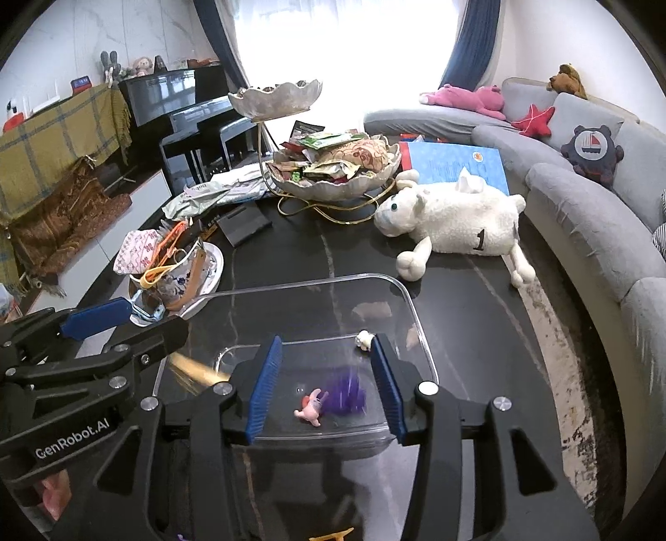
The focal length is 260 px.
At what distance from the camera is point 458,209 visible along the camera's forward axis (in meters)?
0.35

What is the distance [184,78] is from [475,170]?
2.33 m

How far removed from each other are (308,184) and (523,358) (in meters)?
0.42

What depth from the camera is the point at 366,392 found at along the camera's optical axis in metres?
0.25

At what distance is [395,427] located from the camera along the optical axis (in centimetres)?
6.8

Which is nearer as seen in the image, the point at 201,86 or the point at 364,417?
the point at 364,417

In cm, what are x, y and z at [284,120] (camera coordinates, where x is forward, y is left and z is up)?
(223.8, 42.3, 152.1)

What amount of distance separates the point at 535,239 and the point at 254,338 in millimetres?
1306

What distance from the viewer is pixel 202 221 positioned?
49.8cm

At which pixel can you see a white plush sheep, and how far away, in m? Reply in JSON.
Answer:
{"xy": [453, 224], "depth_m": 0.360}

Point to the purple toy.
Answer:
(347,393)

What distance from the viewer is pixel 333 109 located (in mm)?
2145

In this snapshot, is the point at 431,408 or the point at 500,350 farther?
the point at 500,350

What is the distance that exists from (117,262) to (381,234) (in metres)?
0.48

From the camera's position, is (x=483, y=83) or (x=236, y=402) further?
(x=483, y=83)

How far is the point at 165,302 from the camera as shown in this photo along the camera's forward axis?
341 millimetres

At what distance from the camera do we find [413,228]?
1.295ft

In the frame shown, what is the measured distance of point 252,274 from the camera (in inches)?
16.44

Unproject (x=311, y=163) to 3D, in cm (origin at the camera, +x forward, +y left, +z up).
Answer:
(48.1, 3.0, 21.6)
